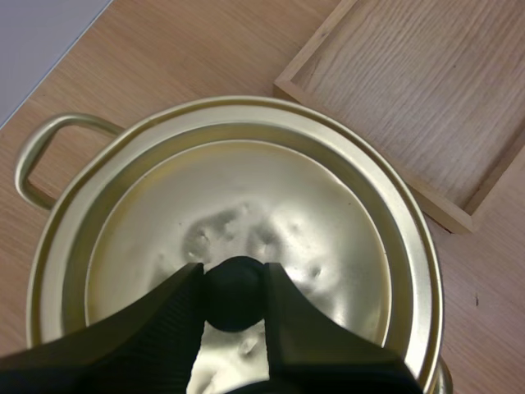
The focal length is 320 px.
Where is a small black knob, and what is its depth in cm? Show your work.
Pixel: (234, 298)
Opposite edges: (235, 257), (235, 332)
Apparent span = 332 - 257 = 75 px
Physical span ≈ 2.7 cm
Distance from the camera = focal length × physical span / apparent span = 320 × 2.7 / 75 = 11.5 cm
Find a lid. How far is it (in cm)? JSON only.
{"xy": [247, 198], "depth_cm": 14.7}
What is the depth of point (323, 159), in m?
0.148
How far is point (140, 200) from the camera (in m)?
0.147
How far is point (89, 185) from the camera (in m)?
0.140
